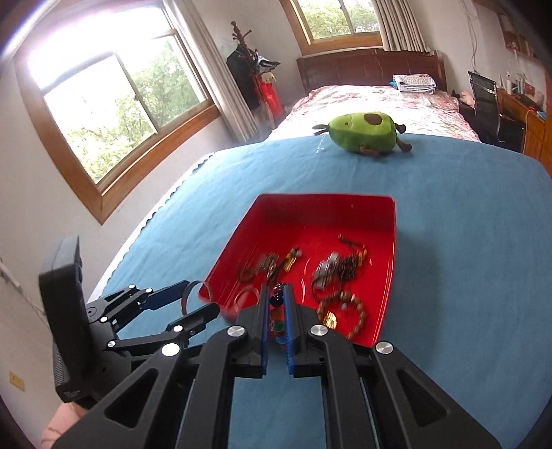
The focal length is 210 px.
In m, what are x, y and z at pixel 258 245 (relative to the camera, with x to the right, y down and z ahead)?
(-0.034, 0.018, 0.406)

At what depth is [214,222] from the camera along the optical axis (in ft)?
1.686

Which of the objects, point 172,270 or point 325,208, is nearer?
point 325,208

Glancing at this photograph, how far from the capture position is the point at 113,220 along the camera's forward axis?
1092 millimetres

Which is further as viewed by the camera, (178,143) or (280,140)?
(178,143)

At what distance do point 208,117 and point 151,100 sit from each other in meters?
0.579

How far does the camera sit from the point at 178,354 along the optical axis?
0.060 meters

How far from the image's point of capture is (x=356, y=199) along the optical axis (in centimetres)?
31.6

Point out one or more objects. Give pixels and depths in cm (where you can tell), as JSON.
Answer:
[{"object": "beads", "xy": [278, 321]}, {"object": "tray", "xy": [311, 207], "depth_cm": 37.0}]

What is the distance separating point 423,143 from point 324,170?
0.308 m

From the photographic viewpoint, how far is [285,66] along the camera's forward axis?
2002mm

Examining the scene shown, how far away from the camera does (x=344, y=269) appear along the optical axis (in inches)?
11.88

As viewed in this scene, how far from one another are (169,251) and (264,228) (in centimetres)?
26.8

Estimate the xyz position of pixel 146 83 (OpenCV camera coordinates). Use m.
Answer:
(-1.059, -1.244, 1.143)

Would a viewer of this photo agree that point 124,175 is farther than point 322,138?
Yes

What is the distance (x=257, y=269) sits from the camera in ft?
1.191

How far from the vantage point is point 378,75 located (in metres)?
1.676

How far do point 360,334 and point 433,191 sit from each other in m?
0.315
